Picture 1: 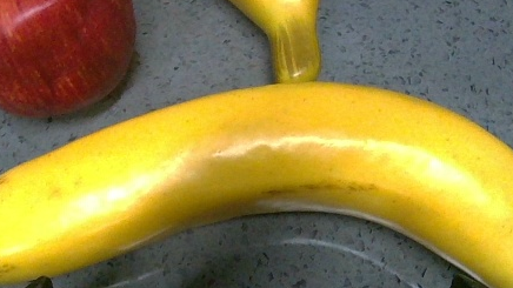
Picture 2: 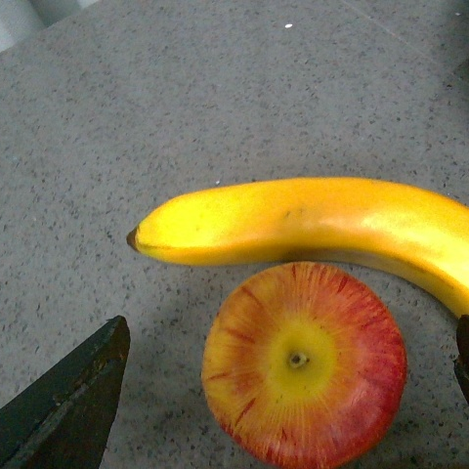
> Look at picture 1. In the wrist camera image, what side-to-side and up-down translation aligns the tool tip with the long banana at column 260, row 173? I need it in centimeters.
The offset is 0.8 centimeters right and 0.5 centimeters up.
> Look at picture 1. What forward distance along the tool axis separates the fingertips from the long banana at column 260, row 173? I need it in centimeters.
That'd be 4.1 centimeters.
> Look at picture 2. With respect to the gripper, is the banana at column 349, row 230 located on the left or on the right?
Going by the photo, right.
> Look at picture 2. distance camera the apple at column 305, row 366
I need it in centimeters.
11.1 centimeters or so.
